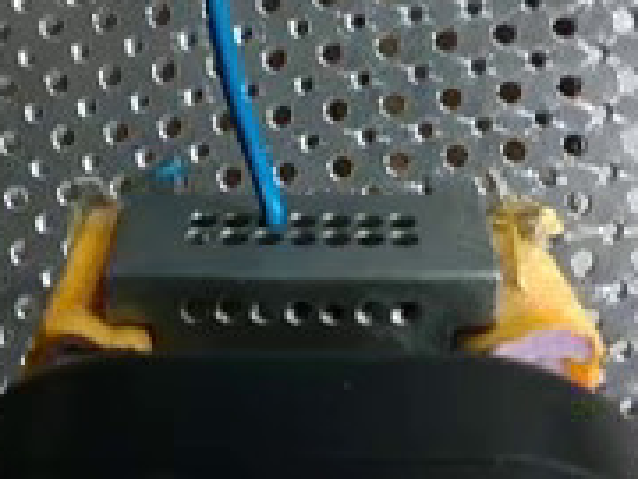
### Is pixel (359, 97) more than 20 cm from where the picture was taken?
Yes

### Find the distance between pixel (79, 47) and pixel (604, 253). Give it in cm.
19.8

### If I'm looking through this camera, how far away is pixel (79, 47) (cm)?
38.0

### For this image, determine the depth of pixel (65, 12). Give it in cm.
37.7

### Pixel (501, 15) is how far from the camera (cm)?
36.0

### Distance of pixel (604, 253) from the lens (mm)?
363

